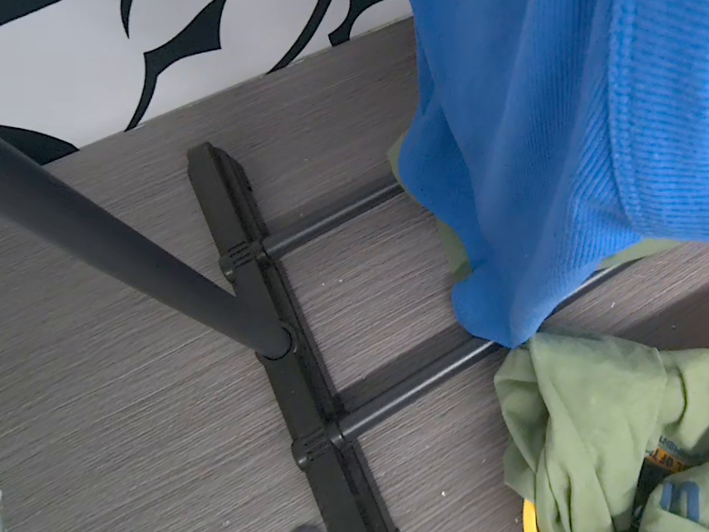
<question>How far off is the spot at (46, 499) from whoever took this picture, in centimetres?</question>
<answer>51.4 cm.</answer>
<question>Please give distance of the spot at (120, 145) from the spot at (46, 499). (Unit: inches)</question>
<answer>11.6 in.</answer>
